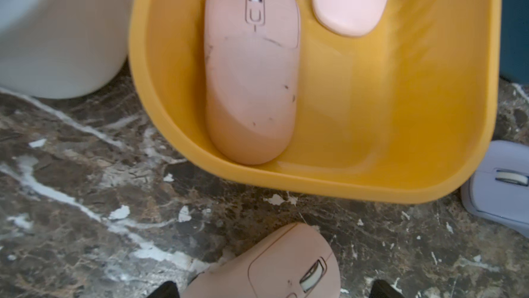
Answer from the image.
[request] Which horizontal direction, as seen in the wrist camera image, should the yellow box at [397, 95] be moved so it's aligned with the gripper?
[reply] left
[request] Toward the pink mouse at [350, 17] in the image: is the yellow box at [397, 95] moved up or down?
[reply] up
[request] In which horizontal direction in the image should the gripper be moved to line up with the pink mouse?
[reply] right
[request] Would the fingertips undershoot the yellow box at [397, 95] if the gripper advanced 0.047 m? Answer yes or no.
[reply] yes
